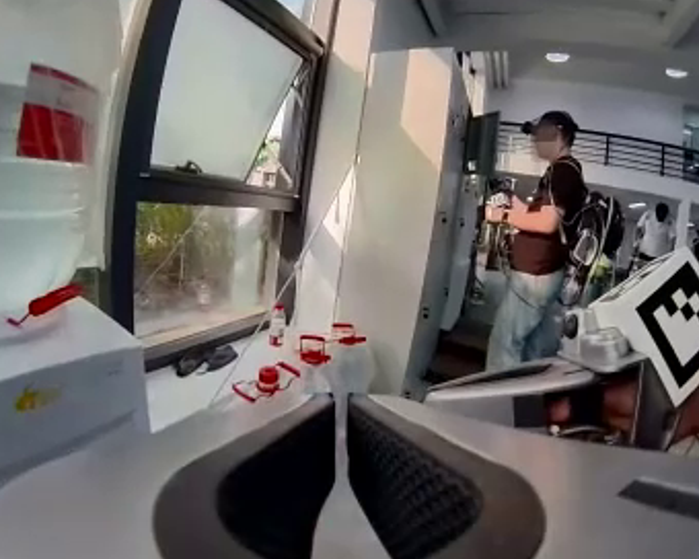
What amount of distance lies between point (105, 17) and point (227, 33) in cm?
101.5

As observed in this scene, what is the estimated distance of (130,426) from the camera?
15.09 inches

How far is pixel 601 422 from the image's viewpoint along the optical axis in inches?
5.94

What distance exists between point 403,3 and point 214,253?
1937 mm

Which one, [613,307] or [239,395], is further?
[239,395]

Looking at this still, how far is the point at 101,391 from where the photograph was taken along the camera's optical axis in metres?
0.325

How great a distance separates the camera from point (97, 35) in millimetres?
244

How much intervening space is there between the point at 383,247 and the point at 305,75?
1.000 metres

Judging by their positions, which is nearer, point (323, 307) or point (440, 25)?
point (323, 307)

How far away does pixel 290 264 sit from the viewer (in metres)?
1.667

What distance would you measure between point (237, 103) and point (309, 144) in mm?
438

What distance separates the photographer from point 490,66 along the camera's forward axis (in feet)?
18.399

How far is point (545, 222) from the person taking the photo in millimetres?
1266

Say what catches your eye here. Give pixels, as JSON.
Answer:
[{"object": "dispenser", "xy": [21, 405]}]

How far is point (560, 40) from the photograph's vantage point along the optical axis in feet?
5.696

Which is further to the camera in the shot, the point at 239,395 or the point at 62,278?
the point at 239,395

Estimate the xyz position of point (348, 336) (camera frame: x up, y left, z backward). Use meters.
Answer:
(-0.257, 0.004, -1.407)

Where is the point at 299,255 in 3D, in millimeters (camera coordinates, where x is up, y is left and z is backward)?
(124, 269, -1642)
